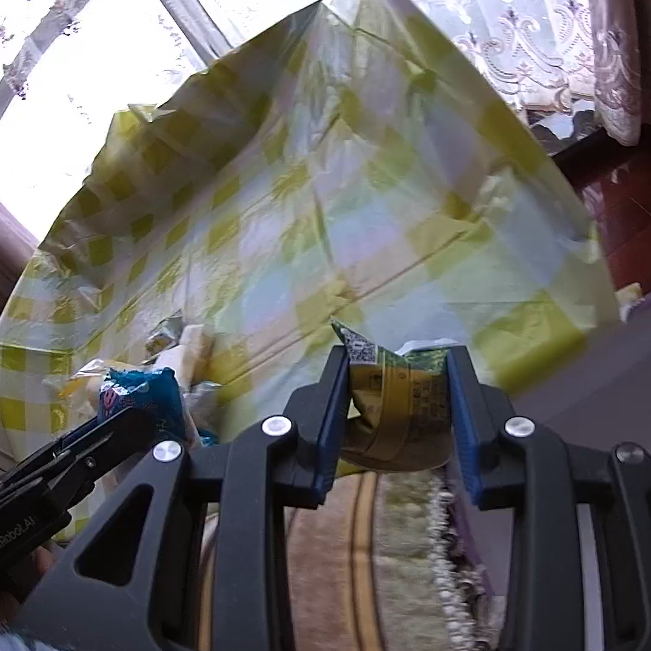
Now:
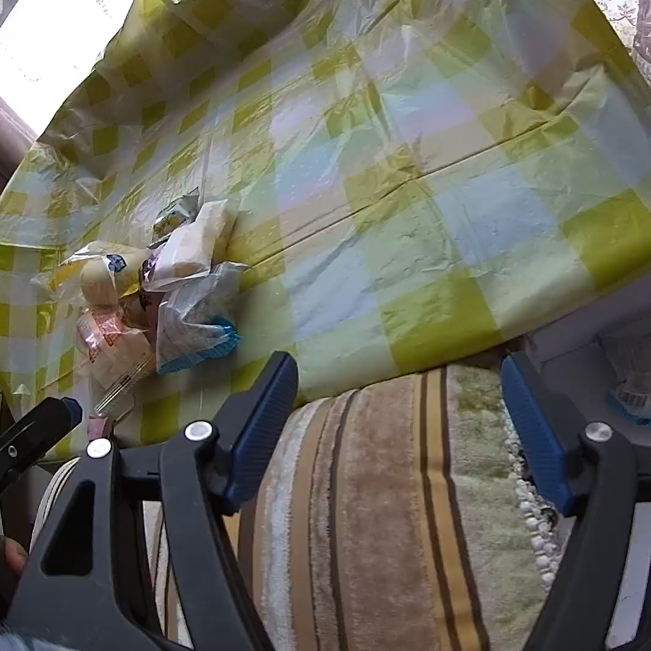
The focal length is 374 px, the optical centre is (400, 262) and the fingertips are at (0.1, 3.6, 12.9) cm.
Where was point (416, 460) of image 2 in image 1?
[346, 544]
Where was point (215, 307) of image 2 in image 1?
[197, 421]
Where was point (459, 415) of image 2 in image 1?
[384, 508]
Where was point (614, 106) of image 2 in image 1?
[523, 207]
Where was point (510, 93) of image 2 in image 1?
[433, 205]
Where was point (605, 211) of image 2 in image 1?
[516, 317]
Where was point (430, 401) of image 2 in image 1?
[363, 497]
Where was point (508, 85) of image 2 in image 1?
[432, 196]
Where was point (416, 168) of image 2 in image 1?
[351, 293]
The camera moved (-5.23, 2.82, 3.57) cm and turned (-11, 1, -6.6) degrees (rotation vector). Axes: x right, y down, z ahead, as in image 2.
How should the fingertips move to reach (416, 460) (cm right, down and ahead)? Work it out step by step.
Same point in image 1: (346, 544)
Lens distortion: too large to triangulate
Depth by eye ≈ 13.5 cm
Right of the camera ≈ 0.7 cm
Down from the camera ≈ 8.0 cm
Offset = (right, down, depth) - fingertips = (0.7, 8.0, 13.5) - (0.1, 3.6, 12.9) = (0.6, 4.4, 0.6) cm
Between the fingers? no
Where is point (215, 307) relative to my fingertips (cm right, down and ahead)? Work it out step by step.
Same point in image 1: (197, 421)
Lens distortion: too large to triangulate
Depth by eye ≈ 22.1 cm
Right of the camera ≈ -12.0 cm
Down from the camera ≈ 3.0 cm
Offset = (right, down, depth) - fingertips = (-12.0, 3.0, 22.1) - (0.1, 3.6, 12.9) = (-12.1, -0.6, 9.2) cm
Between the fingers? no
